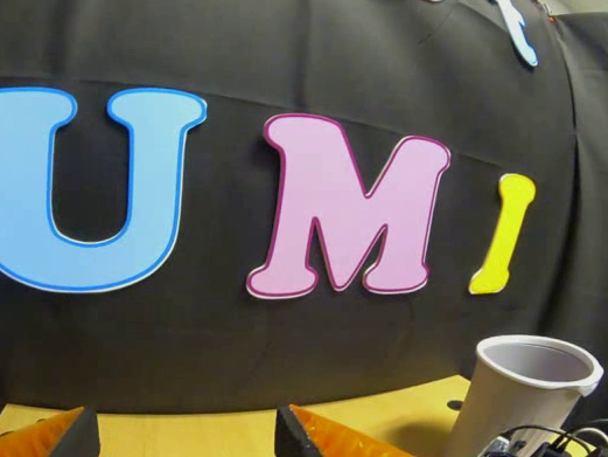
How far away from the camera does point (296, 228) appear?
1.777 feet

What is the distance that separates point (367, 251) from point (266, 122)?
11.02 inches

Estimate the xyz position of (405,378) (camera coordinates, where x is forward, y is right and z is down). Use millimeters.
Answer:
(748, 245, 358)

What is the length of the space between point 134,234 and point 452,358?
0.774 meters

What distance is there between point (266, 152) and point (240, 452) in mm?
545

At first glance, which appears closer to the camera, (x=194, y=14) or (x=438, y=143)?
(x=194, y=14)

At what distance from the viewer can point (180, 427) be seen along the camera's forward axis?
0.552 metres

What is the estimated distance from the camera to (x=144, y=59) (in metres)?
0.406

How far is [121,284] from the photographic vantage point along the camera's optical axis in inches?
17.16

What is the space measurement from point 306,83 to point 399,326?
0.517 m

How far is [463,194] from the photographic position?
0.687 meters

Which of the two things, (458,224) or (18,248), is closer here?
(18,248)

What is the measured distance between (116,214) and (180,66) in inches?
9.41

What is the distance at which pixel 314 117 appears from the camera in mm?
524

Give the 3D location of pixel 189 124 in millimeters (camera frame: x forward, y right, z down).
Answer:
(443, -138, -153)

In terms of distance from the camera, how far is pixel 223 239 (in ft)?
1.633

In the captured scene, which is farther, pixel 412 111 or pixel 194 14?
pixel 412 111

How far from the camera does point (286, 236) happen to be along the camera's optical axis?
21.14 inches

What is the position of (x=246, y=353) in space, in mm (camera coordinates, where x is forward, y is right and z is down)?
(567, -84, 228)

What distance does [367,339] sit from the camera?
66.9cm

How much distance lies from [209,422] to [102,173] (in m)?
0.527
